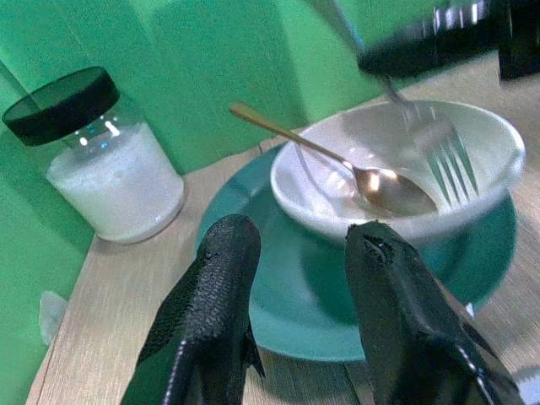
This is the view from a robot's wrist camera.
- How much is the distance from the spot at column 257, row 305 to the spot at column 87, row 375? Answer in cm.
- 14.7 cm
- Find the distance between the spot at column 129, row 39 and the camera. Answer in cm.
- 33.3 cm
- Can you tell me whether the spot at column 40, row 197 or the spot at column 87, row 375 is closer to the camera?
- The spot at column 87, row 375
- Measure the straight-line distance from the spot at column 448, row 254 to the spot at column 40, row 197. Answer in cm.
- 35.9 cm
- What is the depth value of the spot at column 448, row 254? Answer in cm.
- 22.2 cm
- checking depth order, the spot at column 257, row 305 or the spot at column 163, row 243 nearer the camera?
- The spot at column 257, row 305
